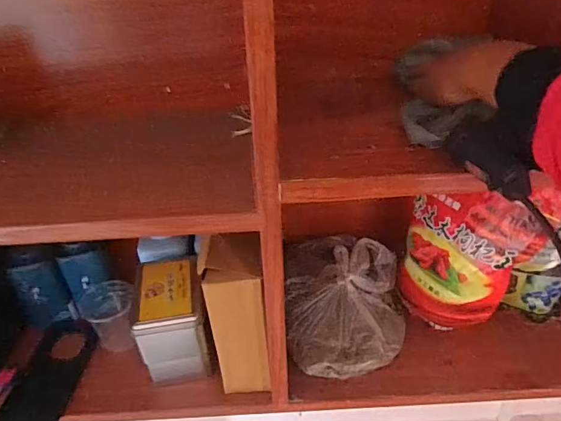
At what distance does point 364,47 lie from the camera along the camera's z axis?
1.675 ft

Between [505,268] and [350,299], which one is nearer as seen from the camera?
[505,268]

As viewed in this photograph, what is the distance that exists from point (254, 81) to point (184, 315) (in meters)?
0.297

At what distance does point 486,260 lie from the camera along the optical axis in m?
0.514

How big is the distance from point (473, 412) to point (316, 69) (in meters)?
1.037

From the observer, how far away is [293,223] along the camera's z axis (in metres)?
0.640

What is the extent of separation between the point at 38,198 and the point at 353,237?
431 millimetres

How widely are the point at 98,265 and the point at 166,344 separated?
15.4 cm

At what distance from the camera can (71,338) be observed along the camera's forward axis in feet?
2.065

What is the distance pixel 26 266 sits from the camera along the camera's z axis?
1.903ft

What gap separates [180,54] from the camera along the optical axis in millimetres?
519

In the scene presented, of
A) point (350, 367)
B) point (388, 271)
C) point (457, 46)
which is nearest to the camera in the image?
point (457, 46)

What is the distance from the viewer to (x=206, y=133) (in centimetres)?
58.5

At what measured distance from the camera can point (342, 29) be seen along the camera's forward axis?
50.3 centimetres

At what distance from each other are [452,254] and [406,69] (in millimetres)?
230

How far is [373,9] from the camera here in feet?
1.626

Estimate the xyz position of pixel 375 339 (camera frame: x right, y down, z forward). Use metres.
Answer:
(0.120, 0.163, 0.552)

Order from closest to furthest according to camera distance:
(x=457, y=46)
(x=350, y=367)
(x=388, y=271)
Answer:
(x=457, y=46) < (x=350, y=367) < (x=388, y=271)

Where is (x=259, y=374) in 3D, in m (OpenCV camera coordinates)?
(-0.024, 0.193, 0.514)

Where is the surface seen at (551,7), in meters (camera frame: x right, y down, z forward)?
(0.240, -0.180, 0.393)

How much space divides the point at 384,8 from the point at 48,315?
59.7 cm

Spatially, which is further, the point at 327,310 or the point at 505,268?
the point at 327,310
